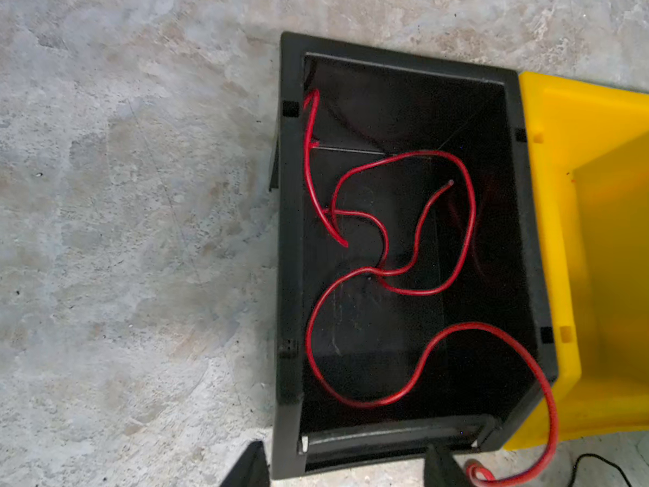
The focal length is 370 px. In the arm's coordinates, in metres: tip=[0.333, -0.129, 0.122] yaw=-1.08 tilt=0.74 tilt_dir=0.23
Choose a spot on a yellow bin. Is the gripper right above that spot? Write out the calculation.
Yellow bin: at (647, 311)
Spot straight below the gripper: (311, 422)
Error right in the picture ≈ 0.212 m
Error up in the picture ≈ 0.045 m
Picture right, in the arm's axes = (cos(yaw), sin(yaw)) = (cos(-1.08), sin(-1.08)) = (0.471, -0.882)
Picture up, in the arm's axes = (-sin(yaw), cos(yaw)) = (0.882, 0.471)
Move = error right × picture right + error up × picture up = 0.212 × (0.471, -0.882) + 0.045 × (0.882, 0.471) = (0.140, -0.166) m
New position = tip + move = (0.333, -0.129) + (0.140, -0.166) = (0.473, -0.295) m
Length of the move = √(0.140² + (-0.166)²) = 0.217 m
Lined up (within 0.02 m)? 0.217 ≥ 0.02, so no
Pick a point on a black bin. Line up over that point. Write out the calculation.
Black bin: at (397, 102)
Spot straight below the gripper: (311, 422)
Error right in the picture ≈ 0.045 m
Error up in the picture ≈ 0.144 m
Picture right, in the arm's axes = (cos(yaw), sin(yaw)) = (cos(-1.08), sin(-1.08)) = (0.471, -0.882)
Picture up, in the arm's axes = (-sin(yaw), cos(yaw)) = (0.882, 0.471)
Move = error right × picture right + error up × picture up = 0.045 × (0.471, -0.882) + 0.144 × (0.882, 0.471) = (0.148, 0.028) m
New position = tip + move = (0.333, -0.129) + (0.148, 0.028) = (0.481, -0.101) m
Length of the move = √(0.148² + 0.028²) = 0.151 m
Lined up before moving (within 0.02 m)? 0.151 ≥ 0.02, so no
